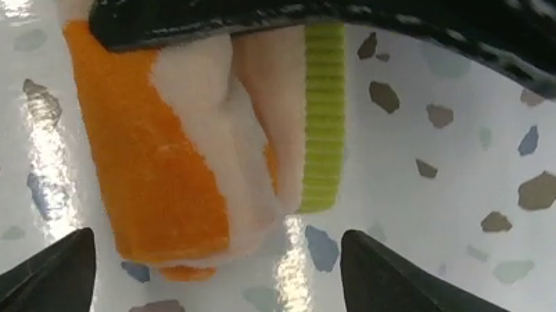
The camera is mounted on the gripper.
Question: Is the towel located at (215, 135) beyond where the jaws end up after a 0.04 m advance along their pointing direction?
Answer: No.

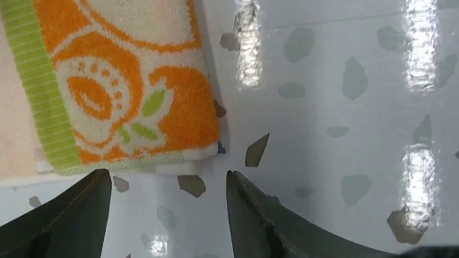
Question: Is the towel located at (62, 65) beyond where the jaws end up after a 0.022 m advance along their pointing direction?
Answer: Yes.

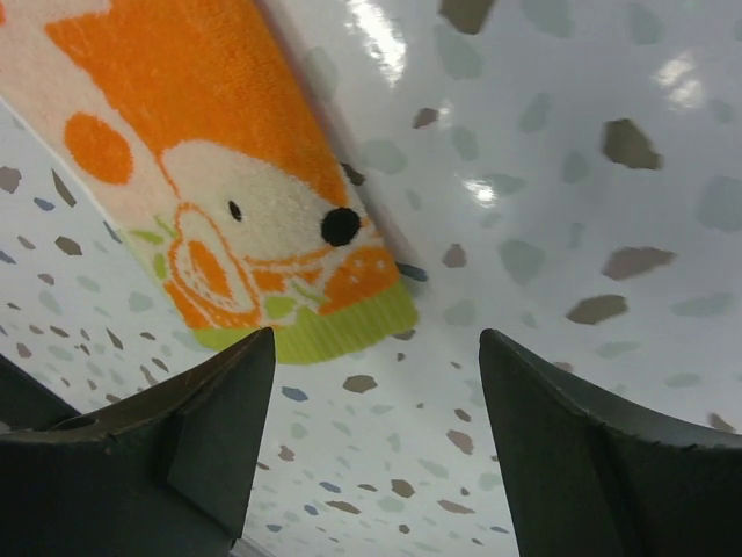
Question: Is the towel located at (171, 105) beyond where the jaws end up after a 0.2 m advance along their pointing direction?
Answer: No.

